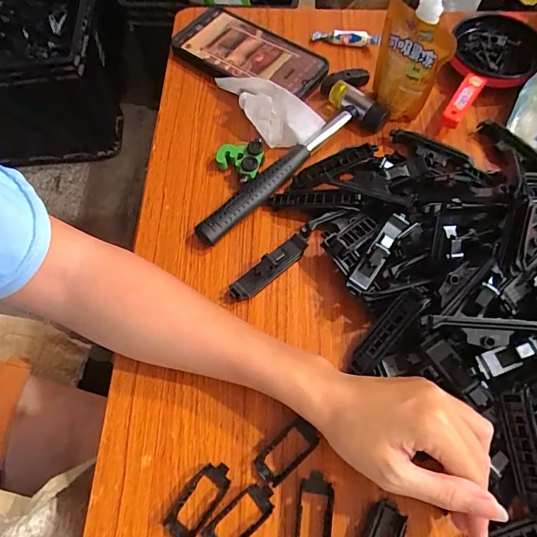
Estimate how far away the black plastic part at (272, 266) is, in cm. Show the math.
Opposite edges: (232, 299), (305, 237)
Actual size across the line of sight ≈ 7.9 cm
Apparent size = √((305 − 232)² + (299 − 237)²) = 96 px
Focal length ≈ 430 px
Depth = focal length × actual size / apparent size = 430 × 7.9 / 96 = 35.4 cm
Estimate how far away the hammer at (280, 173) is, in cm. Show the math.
Opposite edges: (361, 91), (209, 245)
Actual size across the line of sight ≈ 19.6 cm
Apparent size = √((361 − 209)² + (245 − 91)²) = 216 px
Depth = focal length × actual size / apparent size = 430 × 19.6 / 216 = 39.0 cm
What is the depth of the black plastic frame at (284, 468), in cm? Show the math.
Opposite edges: (258, 478), (311, 425)
Actual size across the line of sight ≈ 5.2 cm
Apparent size = √((311 − 258)² + (478 − 425)²) = 75 px
Depth = focal length × actual size / apparent size = 430 × 5.2 / 75 = 29.8 cm
